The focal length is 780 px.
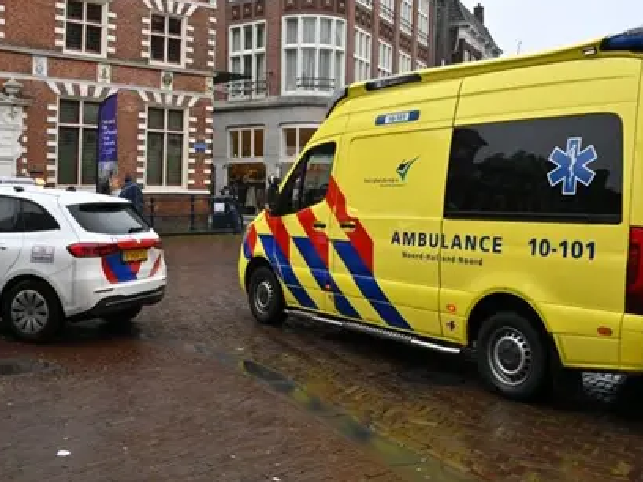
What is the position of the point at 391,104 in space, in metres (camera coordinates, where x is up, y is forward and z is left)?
(1.29, 7.46, -0.66)

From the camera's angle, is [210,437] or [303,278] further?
[303,278]

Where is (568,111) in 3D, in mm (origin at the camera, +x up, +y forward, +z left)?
(945, 5820, -1778)

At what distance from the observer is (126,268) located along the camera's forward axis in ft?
26.5

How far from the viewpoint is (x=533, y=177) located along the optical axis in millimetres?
6058

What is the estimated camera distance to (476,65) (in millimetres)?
6590

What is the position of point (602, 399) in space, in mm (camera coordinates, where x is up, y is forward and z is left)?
(-1292, 6587, -2282)

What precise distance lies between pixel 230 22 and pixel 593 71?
3186 cm

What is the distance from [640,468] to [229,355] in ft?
12.9

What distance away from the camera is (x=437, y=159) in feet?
22.5

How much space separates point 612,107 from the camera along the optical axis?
5.54 m

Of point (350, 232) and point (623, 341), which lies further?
point (350, 232)

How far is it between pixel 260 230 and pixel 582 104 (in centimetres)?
437

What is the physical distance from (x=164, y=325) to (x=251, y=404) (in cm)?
344

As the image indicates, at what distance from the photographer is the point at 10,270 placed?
777 centimetres

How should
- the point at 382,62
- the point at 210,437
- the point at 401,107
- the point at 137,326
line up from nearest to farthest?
the point at 210,437
the point at 401,107
the point at 137,326
the point at 382,62

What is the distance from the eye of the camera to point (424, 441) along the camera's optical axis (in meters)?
5.35

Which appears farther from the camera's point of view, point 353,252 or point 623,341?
point 353,252

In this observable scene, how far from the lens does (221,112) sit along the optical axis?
1421 inches

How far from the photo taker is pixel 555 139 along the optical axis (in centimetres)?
593

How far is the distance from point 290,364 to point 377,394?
1185 millimetres

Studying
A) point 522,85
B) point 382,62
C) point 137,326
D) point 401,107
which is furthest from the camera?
point 382,62

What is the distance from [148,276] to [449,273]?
3.42 meters
